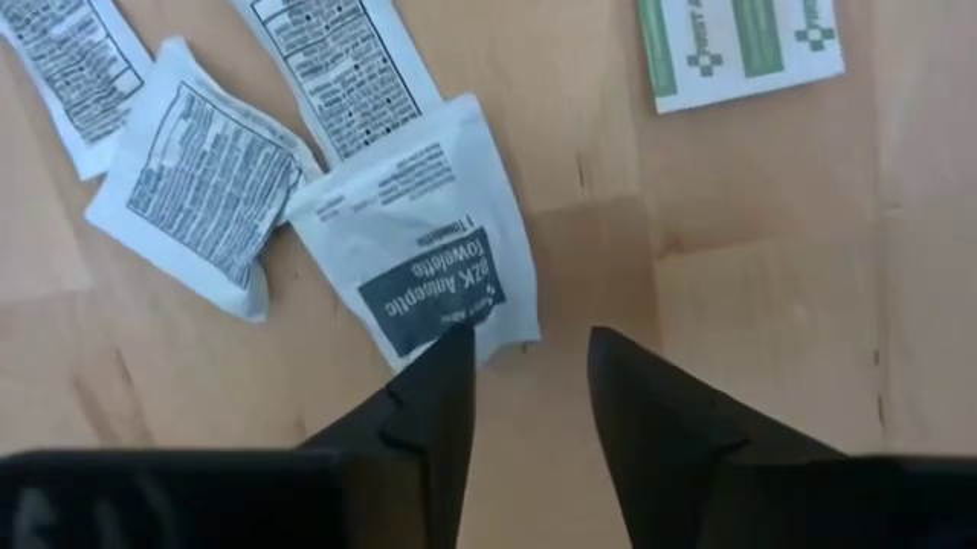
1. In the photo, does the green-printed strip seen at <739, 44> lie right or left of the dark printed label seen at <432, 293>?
right
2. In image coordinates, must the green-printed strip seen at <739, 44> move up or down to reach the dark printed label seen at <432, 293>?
down
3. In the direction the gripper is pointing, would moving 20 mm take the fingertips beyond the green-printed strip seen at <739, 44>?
Yes
